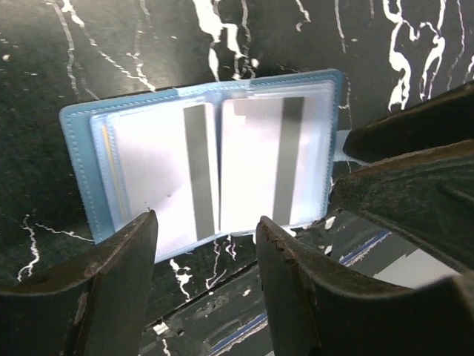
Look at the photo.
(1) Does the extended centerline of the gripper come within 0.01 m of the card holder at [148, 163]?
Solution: Nope.
